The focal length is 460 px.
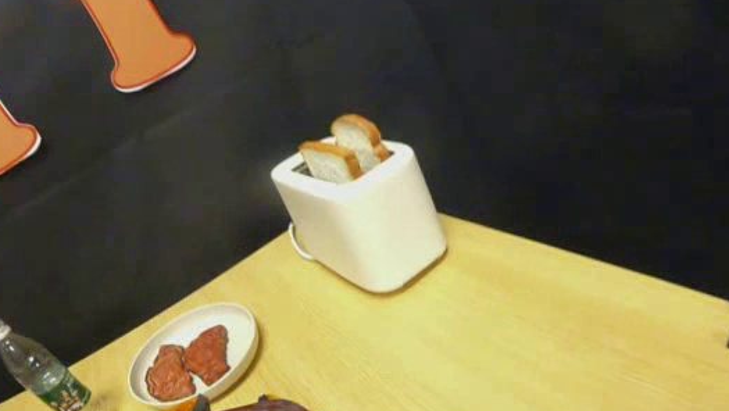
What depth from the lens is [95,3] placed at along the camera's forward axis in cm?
56.9

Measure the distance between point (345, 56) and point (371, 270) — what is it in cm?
51.7

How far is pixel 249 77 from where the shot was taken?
2.454ft

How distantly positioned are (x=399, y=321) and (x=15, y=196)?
628 mm

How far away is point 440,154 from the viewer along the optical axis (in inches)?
37.22

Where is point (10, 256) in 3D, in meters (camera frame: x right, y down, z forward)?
(-0.584, 0.103, 0.566)

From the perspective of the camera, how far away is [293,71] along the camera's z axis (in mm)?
792

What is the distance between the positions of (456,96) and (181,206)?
594mm

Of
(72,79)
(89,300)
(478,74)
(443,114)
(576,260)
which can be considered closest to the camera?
(576,260)

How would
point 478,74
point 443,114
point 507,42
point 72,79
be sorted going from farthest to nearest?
1. point 443,114
2. point 478,74
3. point 507,42
4. point 72,79

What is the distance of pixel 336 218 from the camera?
0.471 metres

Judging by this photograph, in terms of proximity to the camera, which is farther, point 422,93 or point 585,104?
point 422,93

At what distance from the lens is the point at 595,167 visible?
0.737 metres

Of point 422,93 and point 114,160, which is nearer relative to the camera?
point 114,160

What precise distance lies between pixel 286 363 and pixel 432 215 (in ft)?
0.808

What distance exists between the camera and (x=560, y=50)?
0.665 m

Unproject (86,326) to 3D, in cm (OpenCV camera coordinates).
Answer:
(-49.1, 26.1, 66.5)

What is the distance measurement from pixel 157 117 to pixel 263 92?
0.657 feet

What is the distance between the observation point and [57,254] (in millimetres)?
616

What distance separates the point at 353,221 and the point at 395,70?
518 millimetres

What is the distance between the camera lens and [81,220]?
2.069 ft

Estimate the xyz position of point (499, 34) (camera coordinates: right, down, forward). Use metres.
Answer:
(0.264, -0.340, 0.729)

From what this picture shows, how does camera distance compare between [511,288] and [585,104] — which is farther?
[585,104]
